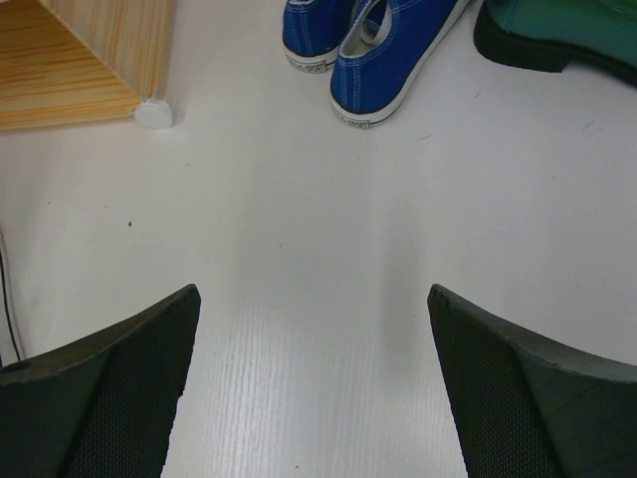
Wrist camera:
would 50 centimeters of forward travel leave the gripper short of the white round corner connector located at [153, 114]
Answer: no
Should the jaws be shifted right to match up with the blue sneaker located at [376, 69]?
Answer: yes
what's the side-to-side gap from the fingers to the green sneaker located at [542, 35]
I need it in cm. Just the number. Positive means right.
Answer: 19.0
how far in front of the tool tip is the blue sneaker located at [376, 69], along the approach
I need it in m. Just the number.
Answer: 0.225
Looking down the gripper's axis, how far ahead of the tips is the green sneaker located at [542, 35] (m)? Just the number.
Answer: 0.252
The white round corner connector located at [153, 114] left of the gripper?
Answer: yes
